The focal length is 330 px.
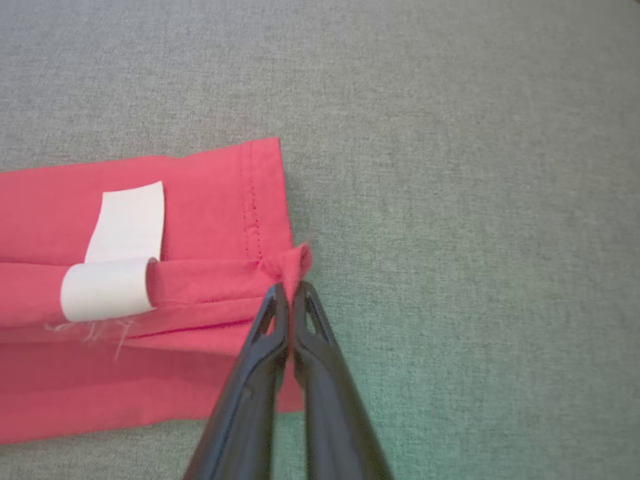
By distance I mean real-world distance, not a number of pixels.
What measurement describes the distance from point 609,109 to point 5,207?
0.31 m

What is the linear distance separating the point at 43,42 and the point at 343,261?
0.22 m

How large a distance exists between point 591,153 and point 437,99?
84 mm

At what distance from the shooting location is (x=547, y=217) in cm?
16.5

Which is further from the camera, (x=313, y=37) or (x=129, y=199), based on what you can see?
(x=313, y=37)

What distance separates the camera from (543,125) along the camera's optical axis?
185 mm

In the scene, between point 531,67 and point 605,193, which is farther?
point 531,67

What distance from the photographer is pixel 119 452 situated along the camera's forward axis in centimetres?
11.4

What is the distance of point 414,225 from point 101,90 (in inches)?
6.91

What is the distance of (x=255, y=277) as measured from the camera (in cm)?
11.7

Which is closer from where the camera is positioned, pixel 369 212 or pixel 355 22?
pixel 369 212

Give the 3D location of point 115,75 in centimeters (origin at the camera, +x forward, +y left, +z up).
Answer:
(17.3, 11.0, 8.9)

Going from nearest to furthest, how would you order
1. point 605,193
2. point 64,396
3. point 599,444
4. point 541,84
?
point 64,396 < point 599,444 < point 605,193 < point 541,84

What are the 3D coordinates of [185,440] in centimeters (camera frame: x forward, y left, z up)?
(11.9, 5.3, -7.9)

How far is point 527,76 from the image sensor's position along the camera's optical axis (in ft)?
0.65

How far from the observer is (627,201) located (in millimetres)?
176

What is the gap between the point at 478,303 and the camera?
0.15m

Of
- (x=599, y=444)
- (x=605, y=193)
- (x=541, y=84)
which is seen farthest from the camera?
(x=541, y=84)

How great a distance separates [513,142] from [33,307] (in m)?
0.22

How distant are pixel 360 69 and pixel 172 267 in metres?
0.15

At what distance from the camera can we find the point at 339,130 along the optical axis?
0.17 meters

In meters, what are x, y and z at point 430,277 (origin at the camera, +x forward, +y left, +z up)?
(0.148, -0.048, -0.017)

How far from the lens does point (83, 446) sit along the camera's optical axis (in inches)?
4.48
